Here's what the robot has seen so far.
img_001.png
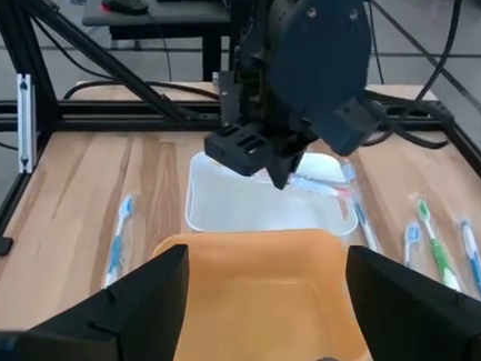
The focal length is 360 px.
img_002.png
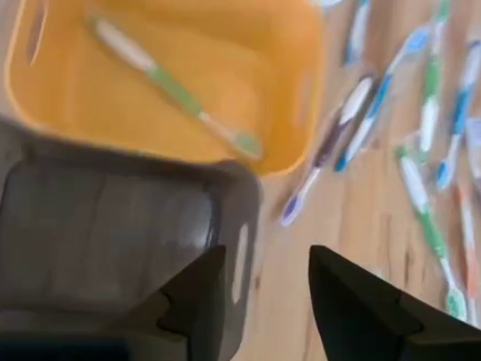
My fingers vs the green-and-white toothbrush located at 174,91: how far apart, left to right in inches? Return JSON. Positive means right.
{"right_in": -2.5}
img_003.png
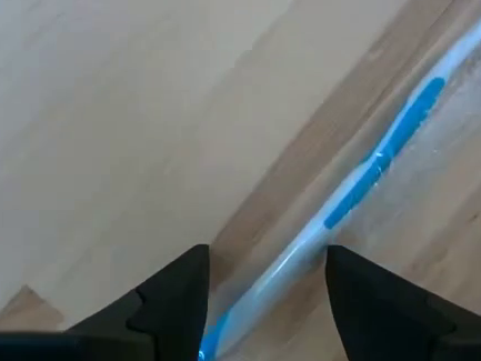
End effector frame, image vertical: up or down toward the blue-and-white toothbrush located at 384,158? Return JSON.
{"estimate": "up"}
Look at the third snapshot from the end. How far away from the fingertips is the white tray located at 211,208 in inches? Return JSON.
{"estimate_in": 15.8}
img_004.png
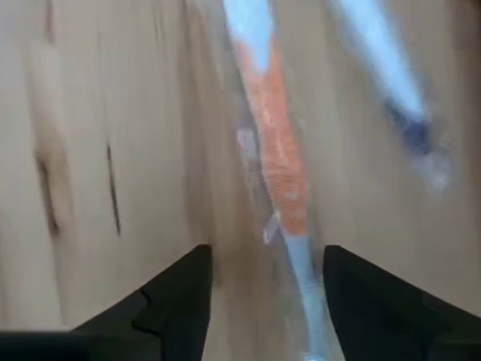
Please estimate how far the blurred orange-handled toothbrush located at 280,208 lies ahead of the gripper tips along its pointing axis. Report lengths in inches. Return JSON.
{"estimate_in": 0.4}
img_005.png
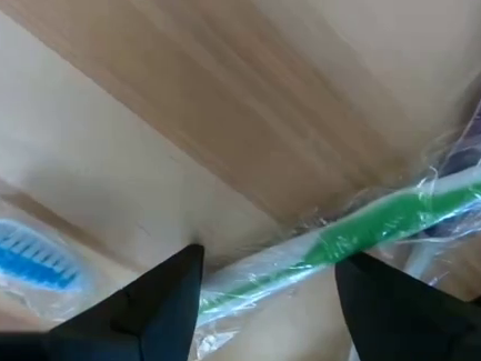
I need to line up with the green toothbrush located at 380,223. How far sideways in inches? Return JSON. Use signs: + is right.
{"right_in": 1.1}
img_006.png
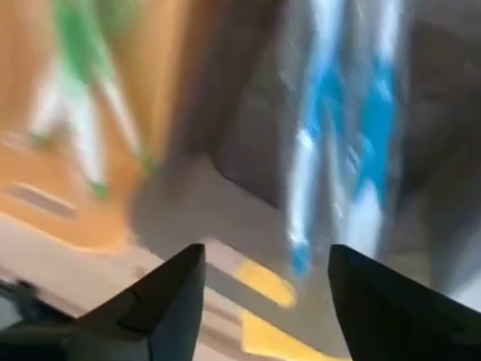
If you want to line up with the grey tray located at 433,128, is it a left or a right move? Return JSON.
{"estimate": "right"}
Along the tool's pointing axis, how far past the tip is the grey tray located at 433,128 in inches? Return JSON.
{"estimate_in": 3.6}
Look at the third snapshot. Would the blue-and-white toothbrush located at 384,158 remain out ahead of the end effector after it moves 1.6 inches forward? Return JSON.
{"estimate": false}
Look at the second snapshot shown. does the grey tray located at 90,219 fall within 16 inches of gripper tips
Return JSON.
{"estimate": true}
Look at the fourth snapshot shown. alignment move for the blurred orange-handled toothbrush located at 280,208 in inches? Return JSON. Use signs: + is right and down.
{"right_in": 0.2, "down_in": -0.5}
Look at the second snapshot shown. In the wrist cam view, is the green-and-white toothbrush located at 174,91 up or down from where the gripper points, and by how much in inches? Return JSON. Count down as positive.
{"down_in": -1.3}
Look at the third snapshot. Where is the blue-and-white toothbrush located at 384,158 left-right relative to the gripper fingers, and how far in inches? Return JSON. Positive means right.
{"right_in": 1.5}
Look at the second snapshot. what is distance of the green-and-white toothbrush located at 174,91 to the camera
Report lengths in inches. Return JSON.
{"estimate_in": 12.4}
